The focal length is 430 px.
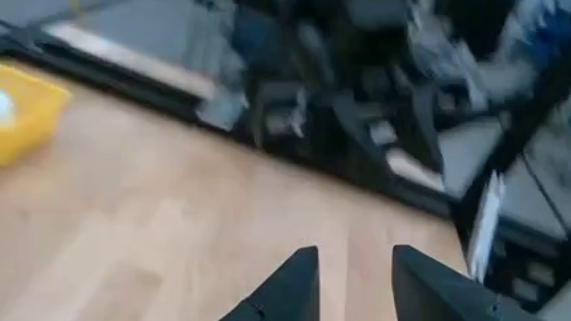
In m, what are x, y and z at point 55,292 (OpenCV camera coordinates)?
(-0.200, 0.116, 0.383)

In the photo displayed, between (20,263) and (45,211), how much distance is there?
69 millimetres

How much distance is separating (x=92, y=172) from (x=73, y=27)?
38.2cm

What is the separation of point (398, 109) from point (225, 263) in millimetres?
253

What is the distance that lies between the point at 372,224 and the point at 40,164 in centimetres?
43.0

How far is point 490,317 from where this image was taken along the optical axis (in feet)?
0.207

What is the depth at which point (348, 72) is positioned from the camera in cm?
34.5

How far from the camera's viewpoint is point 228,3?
1.053 metres

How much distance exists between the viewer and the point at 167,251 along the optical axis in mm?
461

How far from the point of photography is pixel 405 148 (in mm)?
341

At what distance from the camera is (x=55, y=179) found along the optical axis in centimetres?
49.4

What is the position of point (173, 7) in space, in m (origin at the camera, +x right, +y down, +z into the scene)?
(-0.891, -1.229, 3.604)

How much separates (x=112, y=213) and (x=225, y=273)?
14.0 cm

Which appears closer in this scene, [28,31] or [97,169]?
[97,169]

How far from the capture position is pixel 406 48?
34.1 centimetres

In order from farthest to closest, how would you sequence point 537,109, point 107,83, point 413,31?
point 107,83, point 537,109, point 413,31

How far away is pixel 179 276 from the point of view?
0.438 meters

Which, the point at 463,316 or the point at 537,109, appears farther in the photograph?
the point at 537,109

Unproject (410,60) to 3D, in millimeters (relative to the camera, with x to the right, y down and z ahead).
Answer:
(102, -81, 346)

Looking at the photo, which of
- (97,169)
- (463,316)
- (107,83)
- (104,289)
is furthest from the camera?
(107,83)

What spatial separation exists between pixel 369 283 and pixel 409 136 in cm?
24.9

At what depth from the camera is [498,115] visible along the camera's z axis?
2.003 ft

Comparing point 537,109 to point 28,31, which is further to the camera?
point 28,31
